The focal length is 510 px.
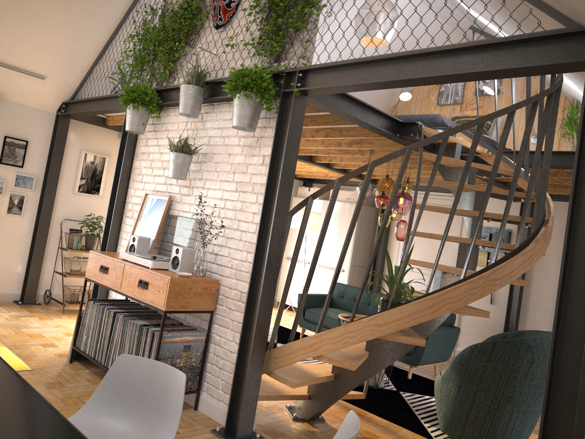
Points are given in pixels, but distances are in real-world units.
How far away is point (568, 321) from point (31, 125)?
6097 millimetres

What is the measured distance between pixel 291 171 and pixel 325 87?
61 centimetres

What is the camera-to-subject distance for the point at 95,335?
13.4ft

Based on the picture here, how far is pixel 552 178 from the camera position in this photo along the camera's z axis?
18.2 ft

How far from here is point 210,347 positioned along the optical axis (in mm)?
3761

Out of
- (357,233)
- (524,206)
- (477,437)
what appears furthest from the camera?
(357,233)

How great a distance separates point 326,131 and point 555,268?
377cm

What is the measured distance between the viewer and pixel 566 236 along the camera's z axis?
215 cm

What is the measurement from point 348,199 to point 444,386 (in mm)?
4701

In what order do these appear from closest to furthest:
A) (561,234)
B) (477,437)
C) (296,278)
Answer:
(477,437) → (561,234) → (296,278)

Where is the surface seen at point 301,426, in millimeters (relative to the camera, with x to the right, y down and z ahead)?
(65, 1683, 3736)

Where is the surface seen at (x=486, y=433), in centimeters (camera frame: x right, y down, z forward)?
(143, 173, 372)

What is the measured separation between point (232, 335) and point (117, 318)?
0.95 m

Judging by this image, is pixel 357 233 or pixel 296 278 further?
pixel 296 278

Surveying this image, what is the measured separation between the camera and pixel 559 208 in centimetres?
666

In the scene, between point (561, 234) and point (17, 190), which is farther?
point (561, 234)

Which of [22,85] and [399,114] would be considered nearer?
[22,85]

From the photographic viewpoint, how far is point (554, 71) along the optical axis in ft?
7.79

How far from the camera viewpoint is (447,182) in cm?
422

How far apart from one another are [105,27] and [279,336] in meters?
4.30

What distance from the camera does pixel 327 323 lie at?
639 centimetres

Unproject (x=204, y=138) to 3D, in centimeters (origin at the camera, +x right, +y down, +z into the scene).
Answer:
(-73, -50, 423)

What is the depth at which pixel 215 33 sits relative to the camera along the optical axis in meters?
4.37
